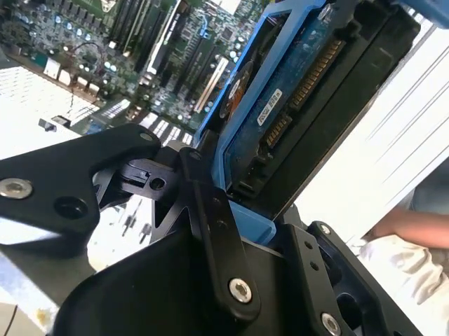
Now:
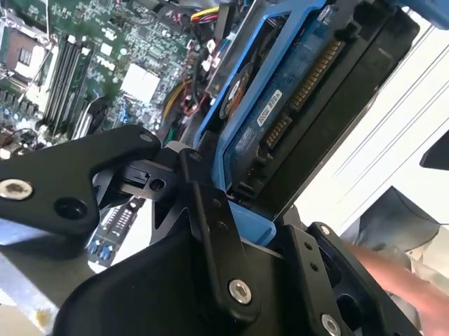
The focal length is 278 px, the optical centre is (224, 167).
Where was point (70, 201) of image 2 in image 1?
on the gripper
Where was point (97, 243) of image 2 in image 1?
hidden
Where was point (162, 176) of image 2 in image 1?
moved
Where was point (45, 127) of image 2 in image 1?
[113, 44]
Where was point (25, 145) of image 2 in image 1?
[87, 68]
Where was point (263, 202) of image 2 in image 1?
moved
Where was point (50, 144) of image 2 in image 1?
[114, 69]
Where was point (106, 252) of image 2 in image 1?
hidden
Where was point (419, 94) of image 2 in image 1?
out of view
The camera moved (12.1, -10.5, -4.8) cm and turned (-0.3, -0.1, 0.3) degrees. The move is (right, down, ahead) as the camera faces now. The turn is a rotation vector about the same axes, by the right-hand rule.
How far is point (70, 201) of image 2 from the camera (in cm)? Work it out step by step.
In image 1: it moves with the camera, so can't triangulate
Depth by eye ≈ 6.9 cm
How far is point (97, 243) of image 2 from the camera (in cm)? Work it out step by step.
In image 1: hidden, so can't triangulate
Depth by eye ≈ 38.5 cm
